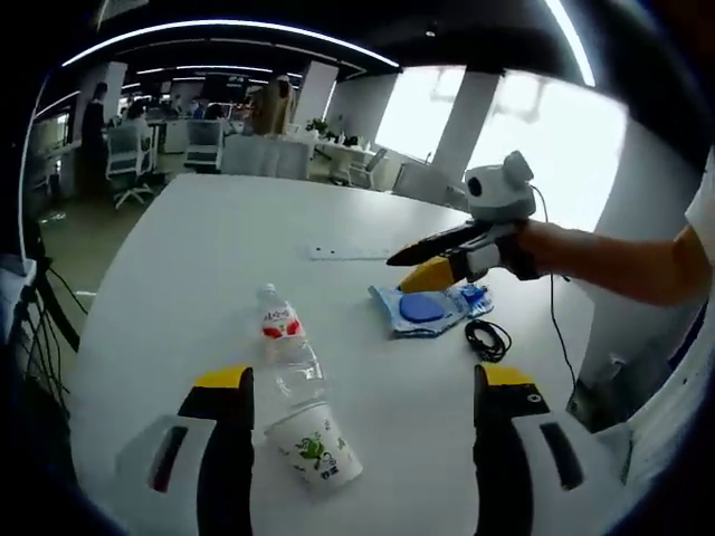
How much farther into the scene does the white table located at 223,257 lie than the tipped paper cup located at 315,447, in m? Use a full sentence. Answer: From the camera, the white table located at 223,257 is more distant than the tipped paper cup located at 315,447 by 0.253 m.
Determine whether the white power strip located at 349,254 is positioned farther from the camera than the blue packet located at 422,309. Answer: yes
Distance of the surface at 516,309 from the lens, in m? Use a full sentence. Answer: In this image, the depth of the surface at 516,309 is roughly 0.598 m.
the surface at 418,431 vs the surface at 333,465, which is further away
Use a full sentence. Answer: Of the surface at 418,431 and the surface at 333,465, the camera is farther from the surface at 418,431.
